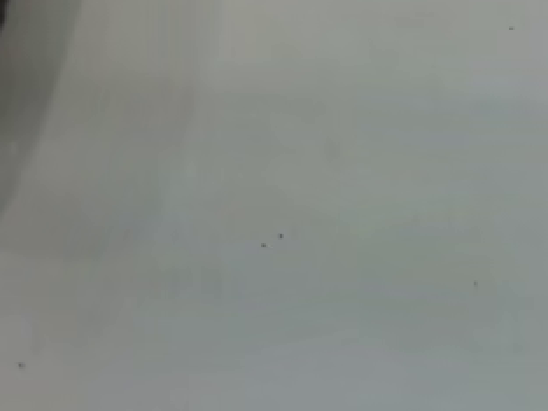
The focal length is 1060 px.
> What's the distance from my viewpoint to the point at (372,396)?
(a) 21.3 cm
(b) 43.7 cm
(b)
> How far does the camera sit from the point at (498,277)?
(a) 46.0 cm
(b) 96.6 cm
(c) 21.9 cm
(d) 202.8 cm
(a)
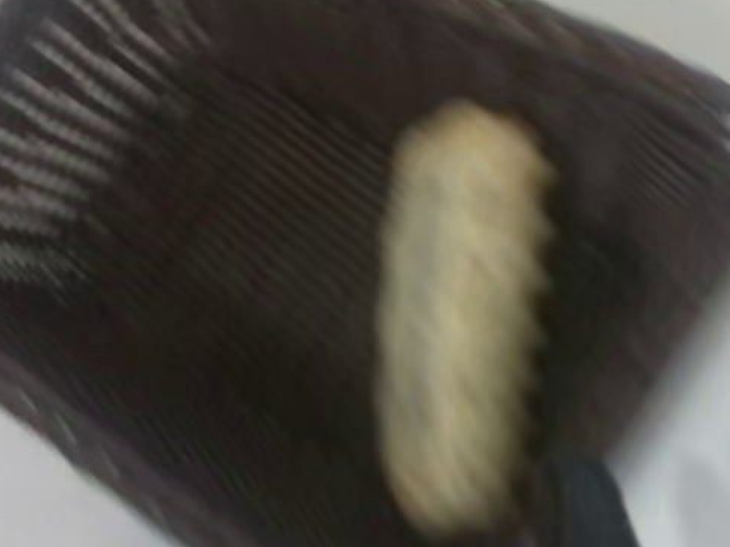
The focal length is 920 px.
> What's the distance from my viewpoint to the bread @ (463,313)?
(a) 30.4 cm
(b) 17.9 cm
(a)
> How far does the camera sit from the basket @ (198,299)?
(a) 20.2 cm
(b) 40.7 cm
(b)
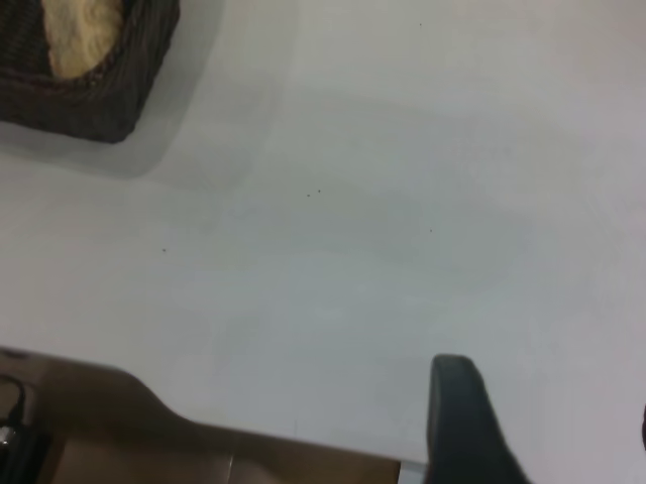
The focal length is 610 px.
> What's the distance from my viewpoint to the basket @ (91,102)?
(a) 18.9 cm
(b) 38.4 cm
(b)
> How far does the camera sit from the bread @ (81,35)?
(a) 60.6 cm
(b) 41.7 cm
(c) 88.1 cm
(b)
